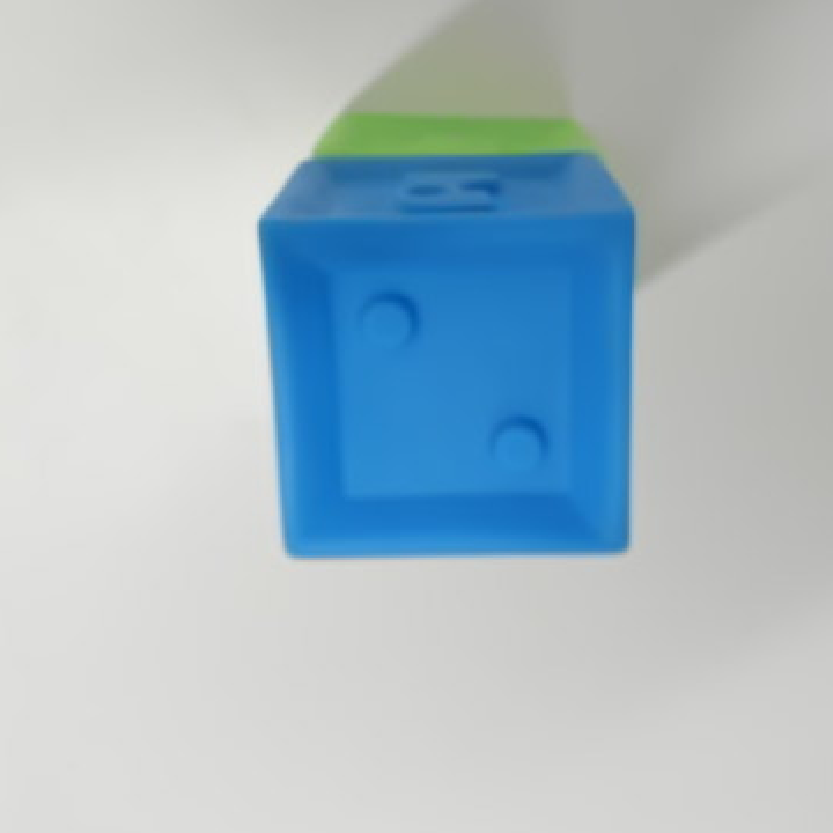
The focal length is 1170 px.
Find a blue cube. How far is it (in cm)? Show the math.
Location: (450, 295)
Edge pixels: (273, 358), (629, 351)
Size in the image = sqrt((629 - 273)^2 + (358 - 351)^2) = 356 px
Actual size: about 5.2 cm
Distance = focal length * actual size / size in the image = 1170 * 5.2 / 356 = 17.1 cm
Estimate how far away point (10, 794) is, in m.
0.32
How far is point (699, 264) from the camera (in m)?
0.28
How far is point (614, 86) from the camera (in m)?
0.26
